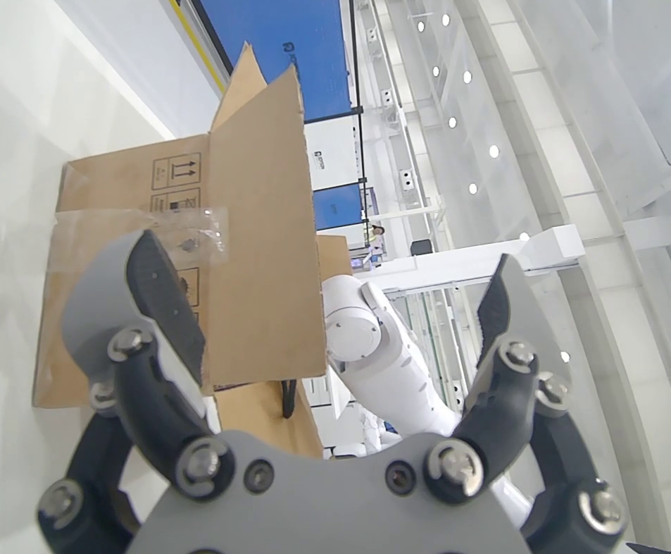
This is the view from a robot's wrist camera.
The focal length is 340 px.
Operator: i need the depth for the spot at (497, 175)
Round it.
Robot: 5.6 m
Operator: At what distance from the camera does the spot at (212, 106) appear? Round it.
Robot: 2.3 m
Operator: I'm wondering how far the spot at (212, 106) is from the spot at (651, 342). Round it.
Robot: 5.4 m
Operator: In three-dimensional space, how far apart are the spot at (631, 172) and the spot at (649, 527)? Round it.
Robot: 4.4 m
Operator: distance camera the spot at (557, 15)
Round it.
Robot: 4.2 m
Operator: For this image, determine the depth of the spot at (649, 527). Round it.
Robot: 4.1 m
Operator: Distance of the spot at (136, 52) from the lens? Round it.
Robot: 1.4 m
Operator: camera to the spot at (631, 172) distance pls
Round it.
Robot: 3.9 m
